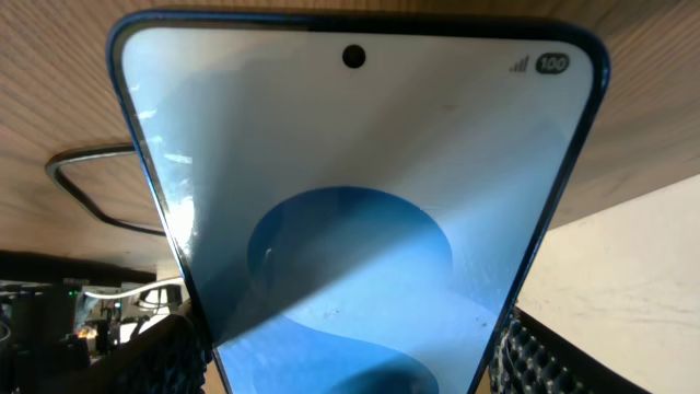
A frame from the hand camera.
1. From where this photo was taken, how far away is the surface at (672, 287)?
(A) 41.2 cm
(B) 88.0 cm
A
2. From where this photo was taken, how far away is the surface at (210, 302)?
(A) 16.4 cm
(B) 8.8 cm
B
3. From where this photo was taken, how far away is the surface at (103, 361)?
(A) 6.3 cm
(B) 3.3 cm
A
